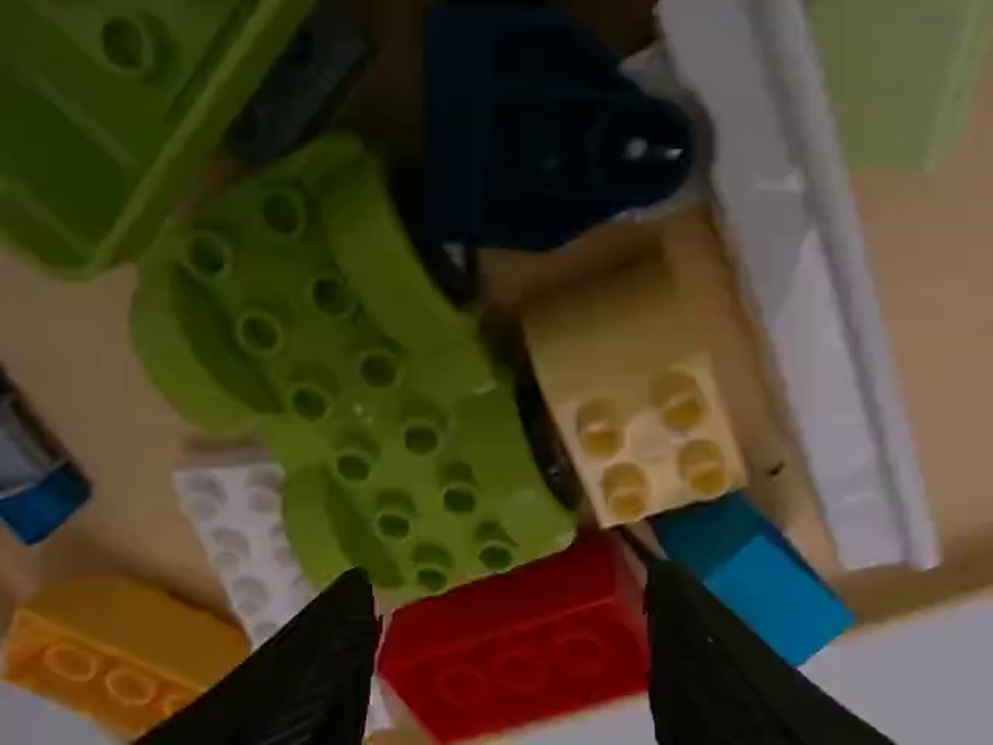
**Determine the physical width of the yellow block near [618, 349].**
Probably around 3.2 centimeters.

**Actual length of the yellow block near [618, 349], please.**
Somewhere around 4.9 centimeters.

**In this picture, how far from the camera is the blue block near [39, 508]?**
I'd estimate 14.8 centimeters.

